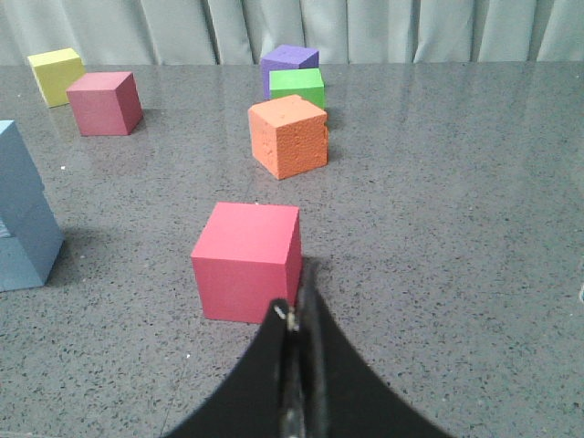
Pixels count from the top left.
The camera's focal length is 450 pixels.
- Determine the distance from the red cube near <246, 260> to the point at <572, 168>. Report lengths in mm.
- 365 millimetres
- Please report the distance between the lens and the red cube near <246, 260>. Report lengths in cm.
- 28.0 centimetres
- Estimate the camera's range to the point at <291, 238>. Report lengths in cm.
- 29.6 centimetres
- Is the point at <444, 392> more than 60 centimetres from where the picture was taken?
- no
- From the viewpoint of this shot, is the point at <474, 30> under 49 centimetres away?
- no
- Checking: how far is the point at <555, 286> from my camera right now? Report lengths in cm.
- 33.0 centimetres
